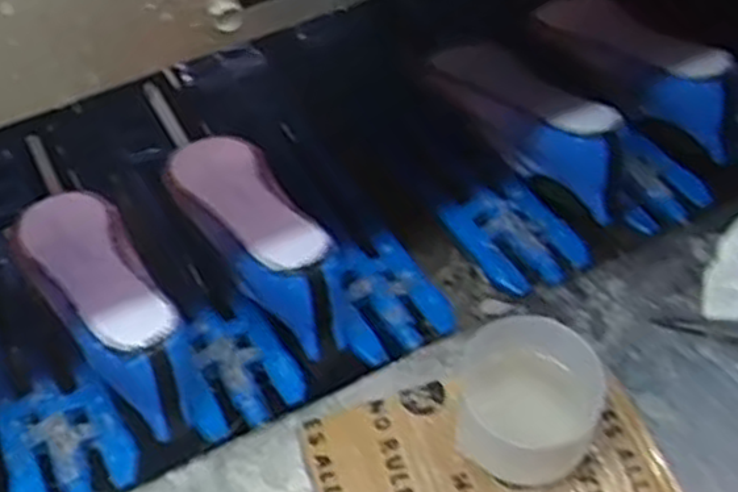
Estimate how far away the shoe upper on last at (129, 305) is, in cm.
69.8
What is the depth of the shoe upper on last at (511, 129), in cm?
83.2
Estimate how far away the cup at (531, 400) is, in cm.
60.2
